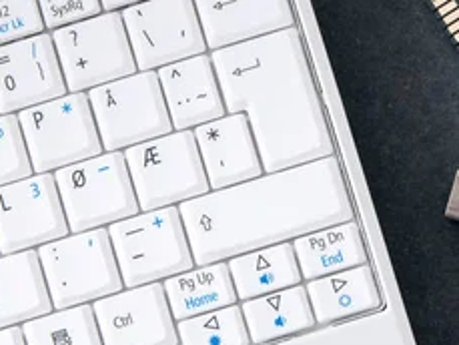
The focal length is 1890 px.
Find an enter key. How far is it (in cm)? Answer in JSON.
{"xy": [275, 99], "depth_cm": 43.6}
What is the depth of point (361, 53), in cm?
48.3
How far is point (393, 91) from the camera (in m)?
0.482
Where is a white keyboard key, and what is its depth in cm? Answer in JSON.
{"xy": [265, 211], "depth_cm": 43.4}
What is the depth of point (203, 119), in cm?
43.6
